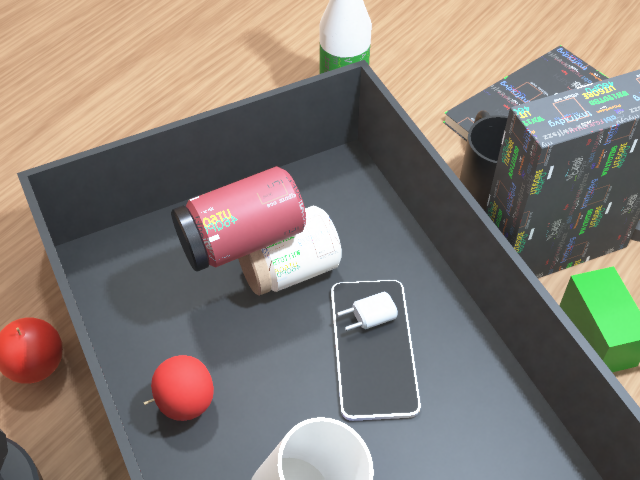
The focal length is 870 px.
How far is the phone from where the picture was taken in cm? Reply in plain English.
The z-distance from the camera to the phone is 88 cm.
Not the length, the width: how wide is the phone in cm? Reply in plain English.
The physical width of the phone comes out to 8 cm.
Tell me the actual length of the jar @ [239, 218]. (Unit: cm) Reply in plain English.
Measured along its longest side, the jar @ [239, 218] is about 12 cm.
